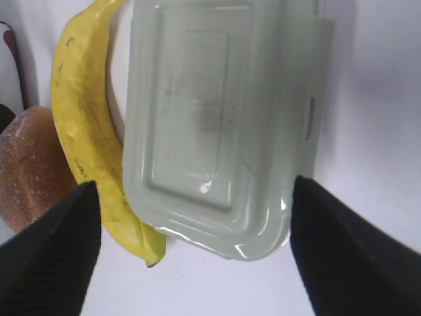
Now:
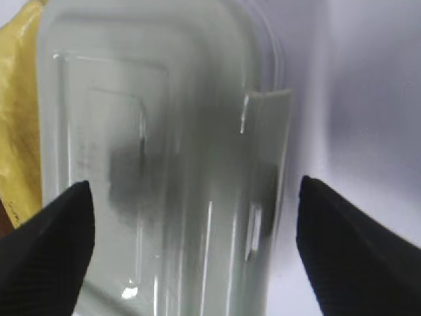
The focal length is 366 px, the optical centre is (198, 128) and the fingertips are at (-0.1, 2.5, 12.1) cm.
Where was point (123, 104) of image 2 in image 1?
[212, 39]
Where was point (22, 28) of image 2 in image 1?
[97, 13]
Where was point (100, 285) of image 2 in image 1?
[177, 187]
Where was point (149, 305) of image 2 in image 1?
[224, 190]
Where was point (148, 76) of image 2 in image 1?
[236, 12]
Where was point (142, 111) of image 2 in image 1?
[227, 41]
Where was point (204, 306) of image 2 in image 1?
[273, 176]
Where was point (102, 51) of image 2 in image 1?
out of view
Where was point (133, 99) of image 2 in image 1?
[221, 33]
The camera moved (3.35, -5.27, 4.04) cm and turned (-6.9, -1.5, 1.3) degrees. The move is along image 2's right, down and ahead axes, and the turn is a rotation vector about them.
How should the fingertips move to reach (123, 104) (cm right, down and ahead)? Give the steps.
In image 1: (212, 39)
Lens distortion: small
With the camera's turn undone = (212, 39) rotated by (6.9, 1.5, -1.3) degrees = (220, -10)
Parallax in y = -10 - 104 = -114 px
Pixels from centre = -10 - 128 = -138 px
Depth = (focal length * move down - pixels from centre * move ahead) / parallax = (366 * (-5.27) - (-138) * 4.04) / (-114) = (-1928.82 - (-557.52)) / (-114) = -1371.3 / (-114) = 12.0 cm
Right of the camera = (x - centre x) * depth / focal length = (123 - 198) * 12.0 / 366 = -2.5 cm
Down from the camera = (y - centre y) * depth / focal length = (104 - 128) * 12.0 / 366 = -0.8 cm
Offset = (right, down, depth) - fingertips = (-2.5, -0.8, 12.0) - (-0.1, 2.5, 12.1) = (-2.4, -3.3, -0.1) cm
Would the fingertips close on that exact spot? no
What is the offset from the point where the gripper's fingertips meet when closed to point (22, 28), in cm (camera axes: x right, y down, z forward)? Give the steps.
In image 1: (97, 13)
Lens distortion: small
With the camera's turn undone = (97, 13) rotated by (6.9, 1.5, -1.3) degrees = (100, -34)
Parallax in x = 100 - 22 = 78 px
Pixels from centre = 100 - 198 = -98 px
Depth = (focal length * move right - pixels from centre * move ahead) / parallax = (366 * 3.35 - (-98) * 4.04) / 78 = (1226.1 - (-395.92)) / 78 = 1622.02 / 78 = 20.8 cm
Right of the camera = (x - centre x) * depth / focal length = (22 - 198) * 20.8 / 366 = -10.0 cm
Down from the camera = (y - centre y) * depth / focal length = (28 - 128) * 20.8 / 366 = -5.7 cm
Offset = (right, down, depth) - fingertips = (-10.0, -5.7, 20.8) - (-0.1, 2.5, 12.1) = (-9.9, -8.2, 8.7) cm
Would the fingertips close on that exact spot? no
